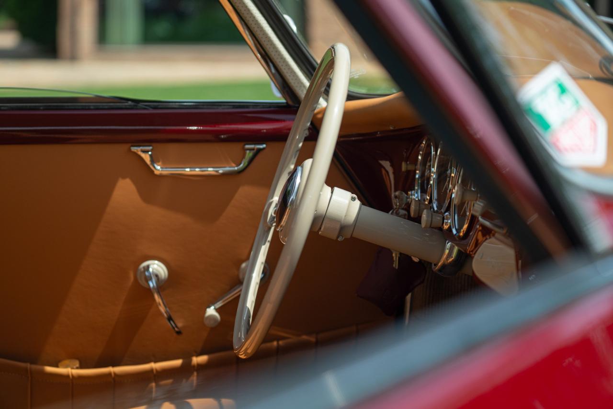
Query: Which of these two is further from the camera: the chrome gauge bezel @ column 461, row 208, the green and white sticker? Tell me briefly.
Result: It's the chrome gauge bezel.
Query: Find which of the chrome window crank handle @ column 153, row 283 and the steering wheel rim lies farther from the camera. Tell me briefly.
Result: The chrome window crank handle is further away.
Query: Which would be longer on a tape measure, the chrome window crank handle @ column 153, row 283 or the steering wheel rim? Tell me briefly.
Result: The steering wheel rim comes out bigger.
